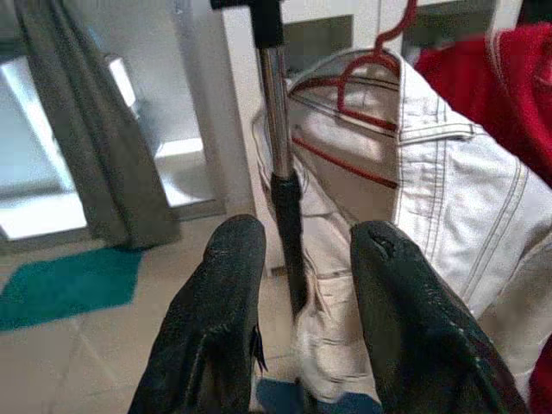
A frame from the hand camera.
What is the distance between the camera and the white jacket near (415,198)?
[A] 16.7 centimeters [B] 28.4 centimeters

B

Say the depth of the spot at pixel (373,137).
[A] 53.3 centimeters [B] 31.6 centimeters [C] 18.8 centimeters

B

Tell me the distance between the camera and the spot at pixel (109,156).
[A] 223.9 centimeters [B] 450.3 centimeters [C] 111.3 centimeters

C

